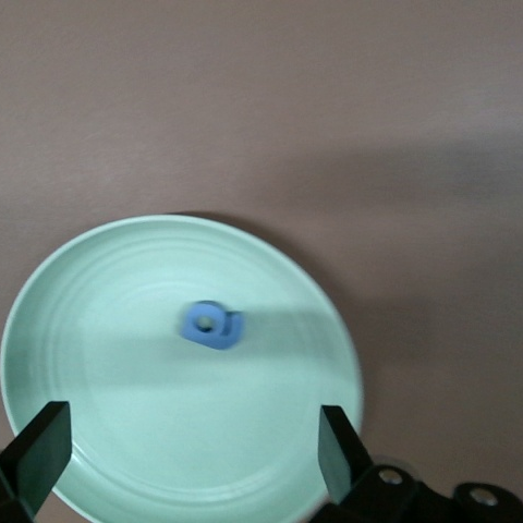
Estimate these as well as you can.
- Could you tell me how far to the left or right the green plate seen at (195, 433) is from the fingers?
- It's 0.6cm to the left.
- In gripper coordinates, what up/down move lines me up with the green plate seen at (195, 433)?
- It's 4.7cm down.
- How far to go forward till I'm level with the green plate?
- Close to 8.7cm.
